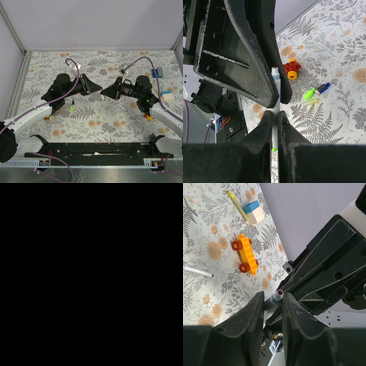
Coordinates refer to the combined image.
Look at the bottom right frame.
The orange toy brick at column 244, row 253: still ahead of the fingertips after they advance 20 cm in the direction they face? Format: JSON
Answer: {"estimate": true}
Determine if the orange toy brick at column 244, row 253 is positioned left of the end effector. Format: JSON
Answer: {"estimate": true}
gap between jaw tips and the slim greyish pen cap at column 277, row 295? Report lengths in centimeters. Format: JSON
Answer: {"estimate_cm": 2.2}
